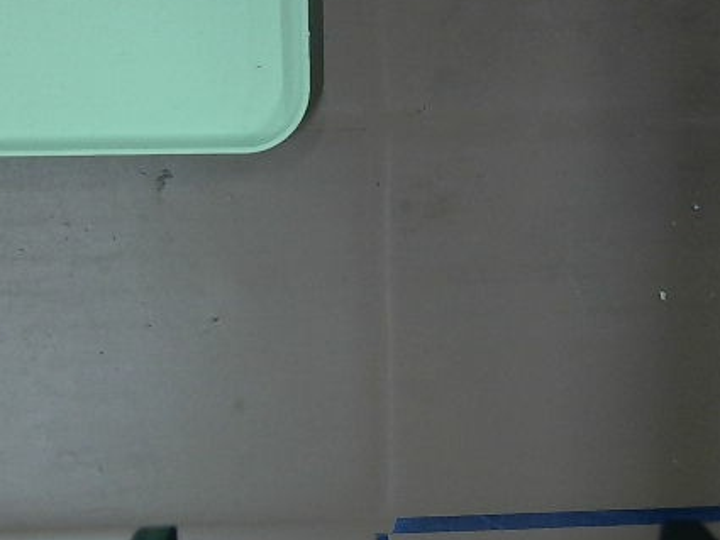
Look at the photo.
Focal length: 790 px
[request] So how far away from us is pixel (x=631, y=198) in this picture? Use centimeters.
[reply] I'd say 43.5 cm.
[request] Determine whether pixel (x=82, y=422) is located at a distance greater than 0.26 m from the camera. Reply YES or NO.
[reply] YES
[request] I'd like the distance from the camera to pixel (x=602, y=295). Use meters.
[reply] About 0.445 m from the camera.
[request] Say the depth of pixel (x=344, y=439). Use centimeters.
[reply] The camera is 45.5 cm from pixel (x=344, y=439).
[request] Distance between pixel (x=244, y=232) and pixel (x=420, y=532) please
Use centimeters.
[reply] I'd say 20.5 cm.
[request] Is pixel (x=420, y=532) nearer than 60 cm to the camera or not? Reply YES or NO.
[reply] YES
